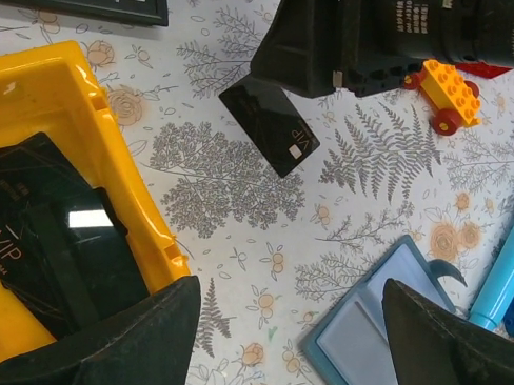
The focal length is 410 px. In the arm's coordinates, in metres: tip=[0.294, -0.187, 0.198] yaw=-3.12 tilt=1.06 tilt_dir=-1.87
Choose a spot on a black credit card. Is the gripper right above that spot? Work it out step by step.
Black credit card: pixel (264, 113)
Where the gripper would land: (174, 283)
Offset right in the image ≈ 0.069 m
Offset up in the image ≈ 0.144 m
Image right, in the arm's axes = (cos(yaw), sin(yaw)) = (cos(-3.12), sin(-3.12)) = (-1.000, -0.022)
Image up, in the arm's axes = (-sin(yaw), cos(yaw)) = (0.022, -1.000)
Move = offset right × image right + offset up × image up = 0.069 × (-1.000, -0.022) + 0.144 × (0.022, -1.000) = (-0.066, -0.146) m
Goal = tip + move = (0.294, -0.187) + (-0.066, -0.146) = (0.228, -0.333) m
Distance to move = √((-0.066)² + (-0.146)²) = 0.160 m
Lined up (within 0.02 m)? 0.160 ≥ 0.02, so no
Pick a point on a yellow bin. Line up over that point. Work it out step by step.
Yellow bin: pixel (44, 89)
Where the gripper would land: (174, 283)
Offset right in the image ≈ -0.089 m
Offset up in the image ≈ 0.109 m
Image right, in the arm's axes = (cos(yaw), sin(yaw)) = (cos(-3.12), sin(-3.12)) = (-1.000, -0.022)
Image up, in the arm's axes = (-sin(yaw), cos(yaw)) = (0.022, -1.000)
Move = offset right × image right + offset up × image up = -0.089 × (-1.000, -0.022) + 0.109 × (0.022, -1.000) = (0.091, -0.107) m
Goal = tip + move = (0.294, -0.187) + (0.091, -0.107) = (0.385, -0.294) m
Distance to move = √(0.091² + (-0.107)²) = 0.140 m
Lined up before moving (within 0.02 m)? 0.140 ≥ 0.02, so no
